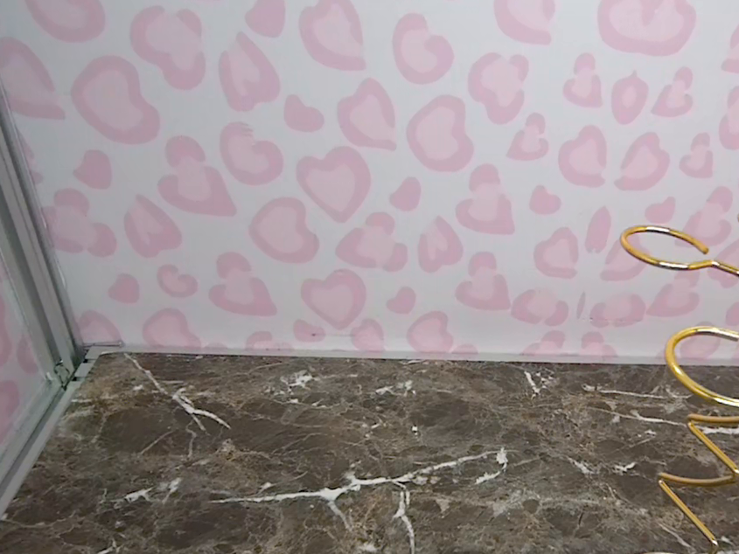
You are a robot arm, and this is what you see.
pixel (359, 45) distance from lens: 60.9 cm
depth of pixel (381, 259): 70.6 cm
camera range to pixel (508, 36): 59.6 cm
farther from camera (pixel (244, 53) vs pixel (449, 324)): pixel (449, 324)
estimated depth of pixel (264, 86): 63.2 cm
